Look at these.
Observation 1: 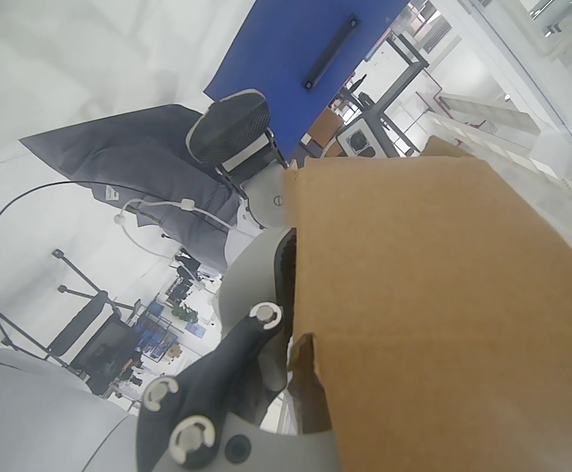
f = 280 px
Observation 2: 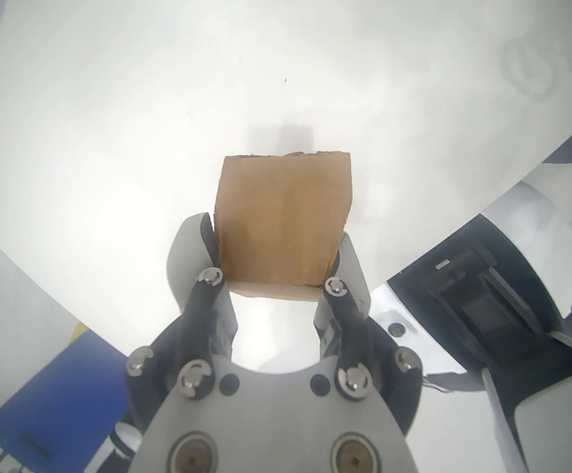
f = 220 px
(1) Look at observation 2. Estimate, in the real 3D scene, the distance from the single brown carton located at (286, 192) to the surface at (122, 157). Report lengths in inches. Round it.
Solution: Around 10 in.
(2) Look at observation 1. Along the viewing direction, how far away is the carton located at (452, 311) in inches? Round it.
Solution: Around 3 in.
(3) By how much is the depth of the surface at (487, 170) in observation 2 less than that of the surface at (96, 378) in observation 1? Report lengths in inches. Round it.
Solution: 90 in.
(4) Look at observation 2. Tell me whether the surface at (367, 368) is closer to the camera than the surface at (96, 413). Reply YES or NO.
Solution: YES.
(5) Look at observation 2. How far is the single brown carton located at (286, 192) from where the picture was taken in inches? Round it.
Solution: Around 4 in.
